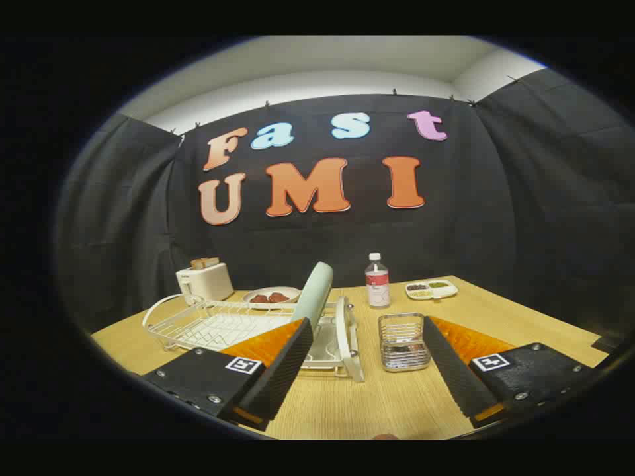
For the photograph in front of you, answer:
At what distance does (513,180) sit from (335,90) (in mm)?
1024

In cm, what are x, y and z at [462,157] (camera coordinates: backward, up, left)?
(-73.4, 42.4, -61.5)

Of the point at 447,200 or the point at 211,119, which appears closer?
the point at 447,200

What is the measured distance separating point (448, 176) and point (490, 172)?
22.6 cm

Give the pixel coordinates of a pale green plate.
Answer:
(315, 291)

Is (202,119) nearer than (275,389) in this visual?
No

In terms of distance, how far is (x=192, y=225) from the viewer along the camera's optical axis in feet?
3.19

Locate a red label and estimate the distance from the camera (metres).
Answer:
(378,282), 0.531 metres

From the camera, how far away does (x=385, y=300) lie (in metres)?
0.53

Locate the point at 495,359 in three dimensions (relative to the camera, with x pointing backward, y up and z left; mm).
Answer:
(-53, -59, -71)

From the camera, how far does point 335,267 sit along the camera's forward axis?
0.84 m

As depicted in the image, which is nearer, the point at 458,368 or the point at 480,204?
the point at 458,368

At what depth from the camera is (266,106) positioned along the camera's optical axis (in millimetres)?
919

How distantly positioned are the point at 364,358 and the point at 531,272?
0.88 metres

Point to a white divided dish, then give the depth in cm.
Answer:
[431, 289], 58.6 cm

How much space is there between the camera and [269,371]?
0.247 ft

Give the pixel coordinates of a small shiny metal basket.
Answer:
[403,340]

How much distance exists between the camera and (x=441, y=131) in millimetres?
758

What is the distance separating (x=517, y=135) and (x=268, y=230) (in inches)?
48.30

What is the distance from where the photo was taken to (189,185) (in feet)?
3.25

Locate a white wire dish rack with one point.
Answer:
(196, 324)

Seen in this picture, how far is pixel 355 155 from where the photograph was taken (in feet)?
2.71

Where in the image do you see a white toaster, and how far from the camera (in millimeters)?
[204, 281], 651 millimeters
